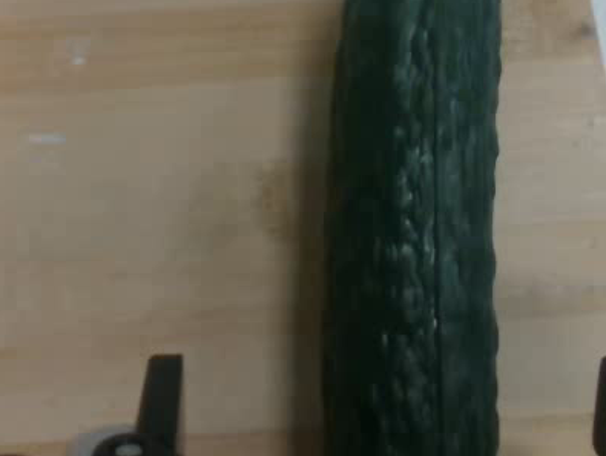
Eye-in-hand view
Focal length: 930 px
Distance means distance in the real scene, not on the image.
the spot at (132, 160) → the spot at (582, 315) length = 12 centimetres
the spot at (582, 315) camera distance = 24 centimetres
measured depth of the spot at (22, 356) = 23 centimetres
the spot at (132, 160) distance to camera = 24 centimetres
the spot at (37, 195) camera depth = 24 centimetres
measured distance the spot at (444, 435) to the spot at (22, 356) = 10 centimetres
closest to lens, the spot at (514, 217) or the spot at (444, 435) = The spot at (444, 435)
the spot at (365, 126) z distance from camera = 21 centimetres
